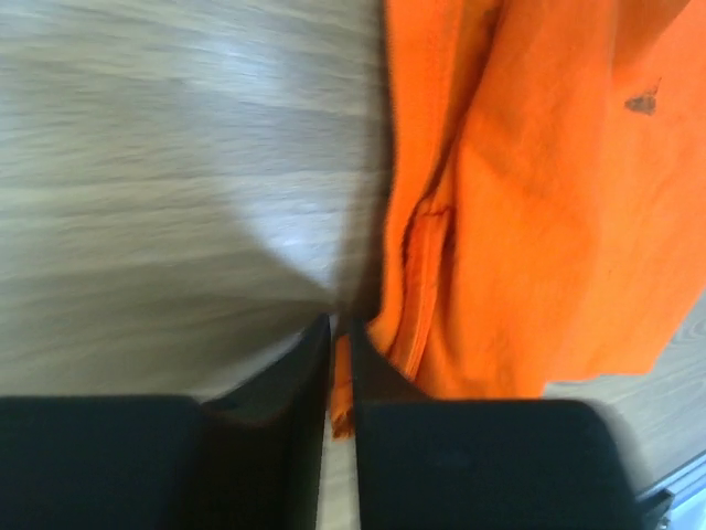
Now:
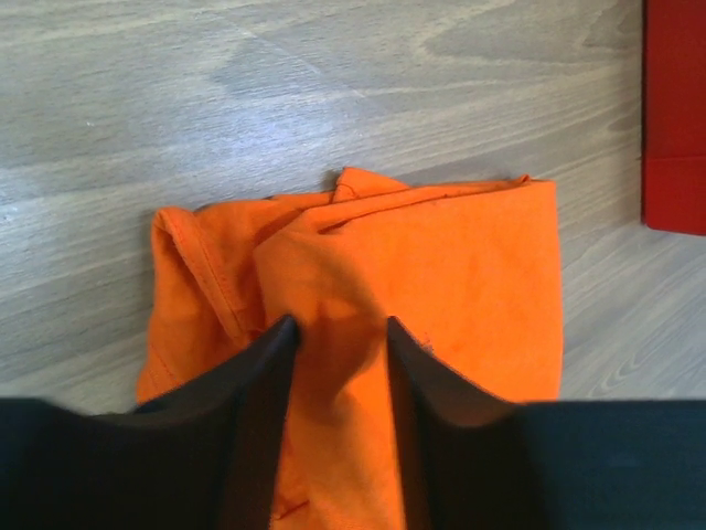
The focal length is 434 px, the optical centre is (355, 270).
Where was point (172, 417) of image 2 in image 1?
on the gripper
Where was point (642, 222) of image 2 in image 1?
out of view
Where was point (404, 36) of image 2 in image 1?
out of view
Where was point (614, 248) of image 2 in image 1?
out of view
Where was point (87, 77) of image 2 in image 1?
out of view
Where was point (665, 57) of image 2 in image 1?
out of view
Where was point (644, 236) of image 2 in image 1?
out of view
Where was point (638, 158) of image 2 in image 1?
out of view
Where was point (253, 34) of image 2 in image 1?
out of view
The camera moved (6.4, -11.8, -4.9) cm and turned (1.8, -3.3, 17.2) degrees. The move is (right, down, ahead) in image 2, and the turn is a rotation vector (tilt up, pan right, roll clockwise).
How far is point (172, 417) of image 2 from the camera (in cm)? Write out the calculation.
Match in image 1: it moves with the camera, so can't triangulate
Depth ≈ 6.4 cm
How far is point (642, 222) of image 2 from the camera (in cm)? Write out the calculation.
Match in image 1: out of view, so can't triangulate
Depth ≈ 35.2 cm
